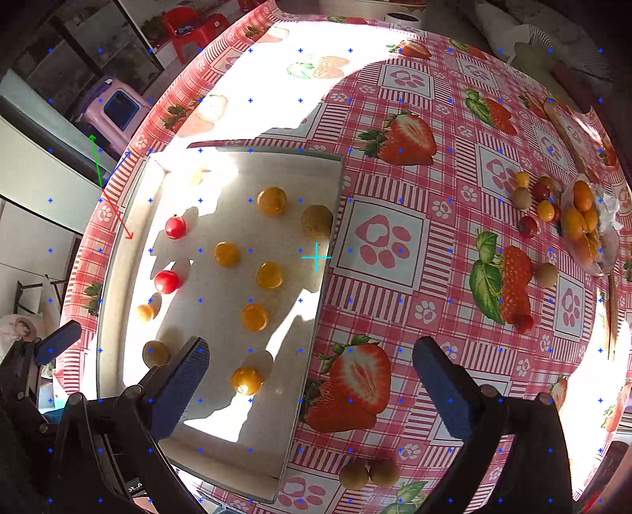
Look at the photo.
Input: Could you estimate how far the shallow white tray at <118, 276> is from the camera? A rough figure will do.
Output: About 19 centimeters
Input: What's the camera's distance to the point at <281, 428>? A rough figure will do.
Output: About 17 centimeters
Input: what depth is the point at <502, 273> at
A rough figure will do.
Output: About 17 centimeters
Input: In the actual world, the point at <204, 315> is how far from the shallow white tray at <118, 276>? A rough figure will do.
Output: About 11 centimeters
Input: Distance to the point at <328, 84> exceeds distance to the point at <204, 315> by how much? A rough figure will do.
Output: About 5 centimeters
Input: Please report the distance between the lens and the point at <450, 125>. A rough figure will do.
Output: About 21 centimeters
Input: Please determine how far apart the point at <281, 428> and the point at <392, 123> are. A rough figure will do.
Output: About 31 centimeters
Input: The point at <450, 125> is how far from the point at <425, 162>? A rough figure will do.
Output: About 8 centimeters
